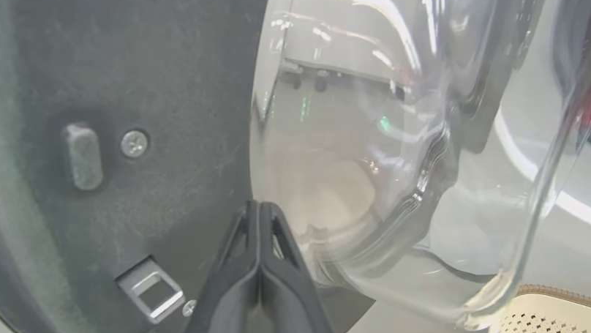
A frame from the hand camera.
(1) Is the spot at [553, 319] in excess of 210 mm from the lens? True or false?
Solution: True.
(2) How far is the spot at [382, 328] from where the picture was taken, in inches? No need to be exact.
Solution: About 22 in.
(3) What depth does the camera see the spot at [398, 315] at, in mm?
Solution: About 589 mm.
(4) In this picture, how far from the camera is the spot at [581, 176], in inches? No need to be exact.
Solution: About 18 in.
